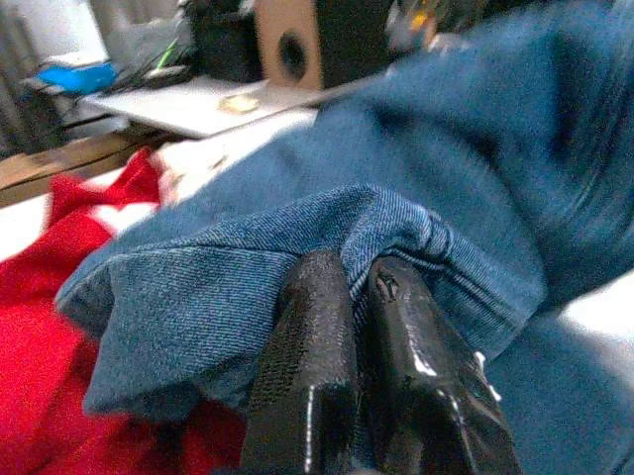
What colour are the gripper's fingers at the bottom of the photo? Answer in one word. Black
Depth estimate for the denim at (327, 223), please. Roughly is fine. about 0.10 m
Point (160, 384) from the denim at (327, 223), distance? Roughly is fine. about 0.05 m
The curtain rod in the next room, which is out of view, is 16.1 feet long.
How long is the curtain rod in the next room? 16.1 feet
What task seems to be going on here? Picking up or handling clothes
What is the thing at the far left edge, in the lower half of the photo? Red cloth
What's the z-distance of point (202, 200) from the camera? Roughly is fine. about 0.13 m
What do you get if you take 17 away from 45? Taking 17 away from 45 leaves 28.
